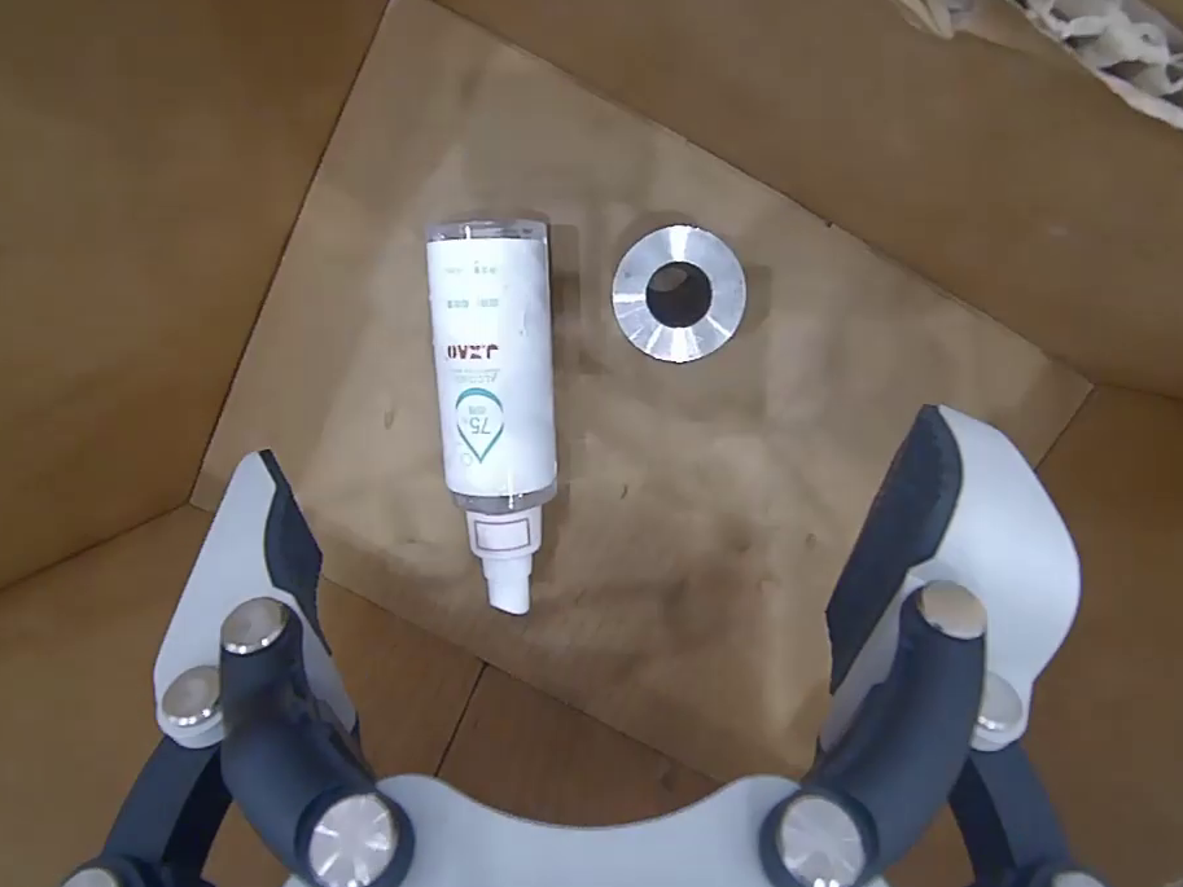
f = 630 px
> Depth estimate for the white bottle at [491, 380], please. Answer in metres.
The depth of the white bottle at [491, 380] is 0.205m.
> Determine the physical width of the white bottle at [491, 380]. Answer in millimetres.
A grasp on the white bottle at [491, 380] requires a jaw opening of about 37mm.
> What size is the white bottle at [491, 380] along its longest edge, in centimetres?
In real life, the white bottle at [491, 380] is about 13.7cm long.
